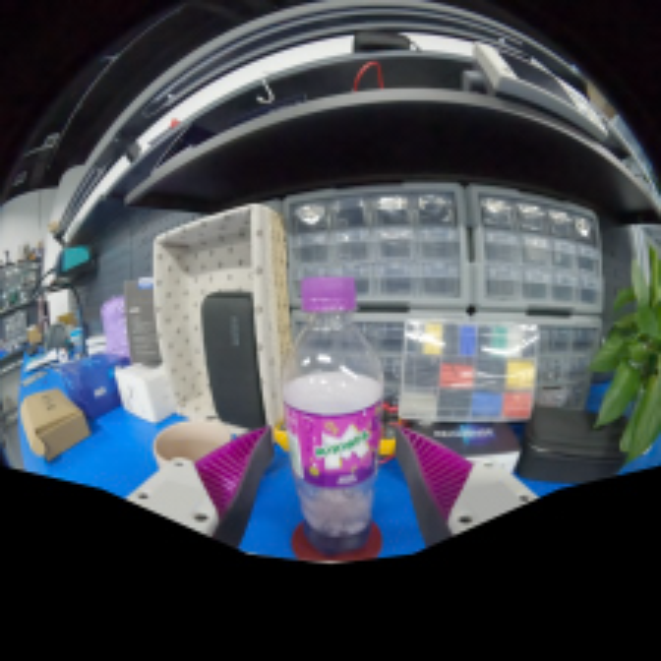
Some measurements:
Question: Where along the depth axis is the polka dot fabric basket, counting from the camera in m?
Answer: 0.399

